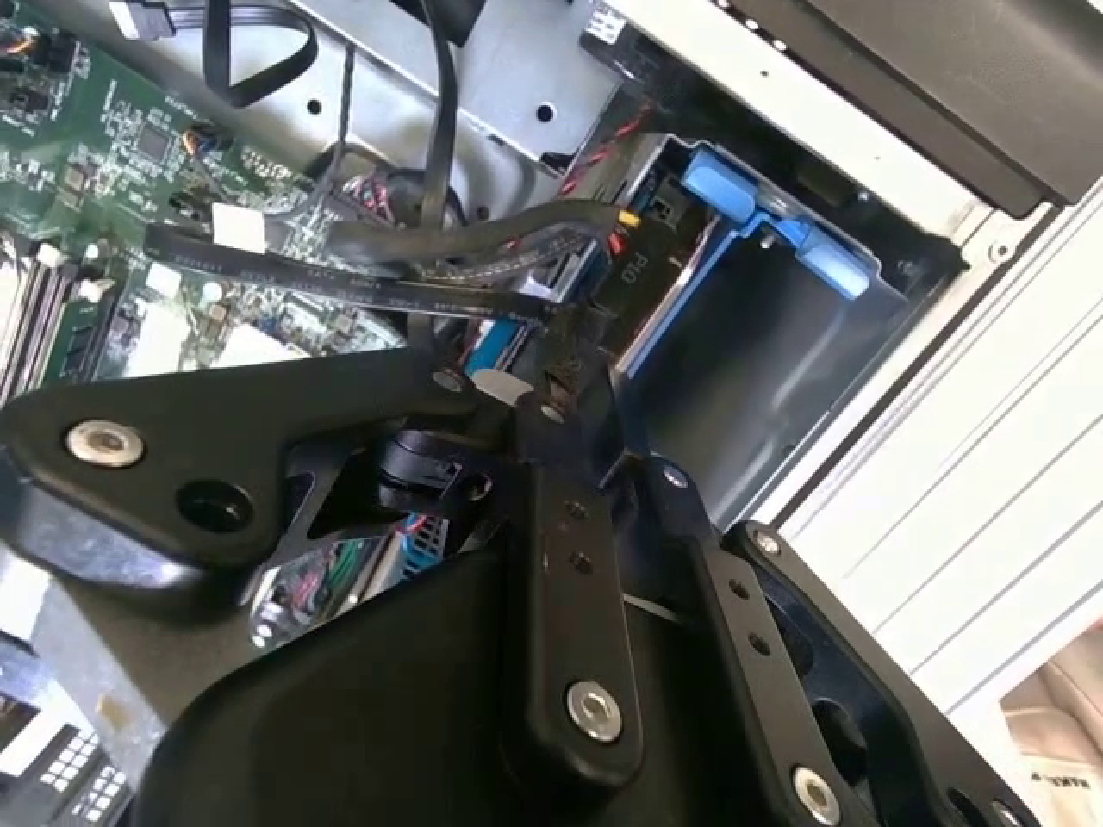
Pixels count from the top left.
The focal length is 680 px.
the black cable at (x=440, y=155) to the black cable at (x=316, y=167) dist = 11.6 cm
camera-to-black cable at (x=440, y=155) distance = 20.0 cm
